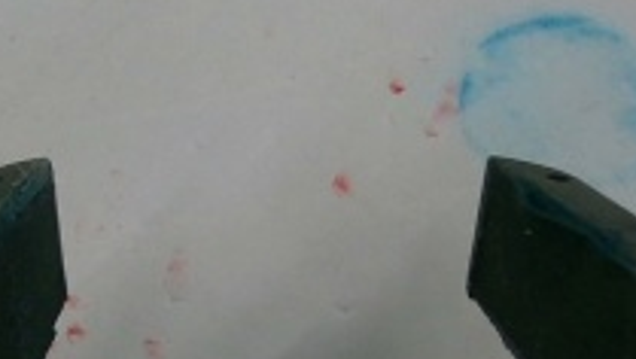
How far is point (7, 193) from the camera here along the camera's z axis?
0.089 m

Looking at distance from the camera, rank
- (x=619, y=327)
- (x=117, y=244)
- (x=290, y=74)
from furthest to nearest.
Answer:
(x=290, y=74) > (x=117, y=244) > (x=619, y=327)

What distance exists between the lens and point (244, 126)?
165 millimetres

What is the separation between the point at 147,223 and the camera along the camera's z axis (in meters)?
0.153

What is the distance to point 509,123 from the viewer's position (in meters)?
0.156

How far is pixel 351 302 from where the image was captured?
137 mm

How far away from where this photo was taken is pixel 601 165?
14.8 cm

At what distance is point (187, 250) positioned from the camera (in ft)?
0.485

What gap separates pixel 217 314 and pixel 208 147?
0.145 ft

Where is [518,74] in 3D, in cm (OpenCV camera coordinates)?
(4.6, -2.4, 16.3)

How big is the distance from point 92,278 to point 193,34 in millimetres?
75

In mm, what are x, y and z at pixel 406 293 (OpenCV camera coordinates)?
(18, 24, 137)

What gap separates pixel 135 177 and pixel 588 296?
0.109 m

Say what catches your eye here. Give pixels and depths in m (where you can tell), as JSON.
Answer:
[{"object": "smudged blue ring", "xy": [576, 92]}, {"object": "table", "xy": [47, 34], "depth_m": 0.192}]

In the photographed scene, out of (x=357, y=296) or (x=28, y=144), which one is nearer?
(x=357, y=296)

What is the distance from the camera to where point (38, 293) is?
9.3 cm

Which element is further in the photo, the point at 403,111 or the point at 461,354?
the point at 403,111

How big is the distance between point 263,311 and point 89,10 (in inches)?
4.42
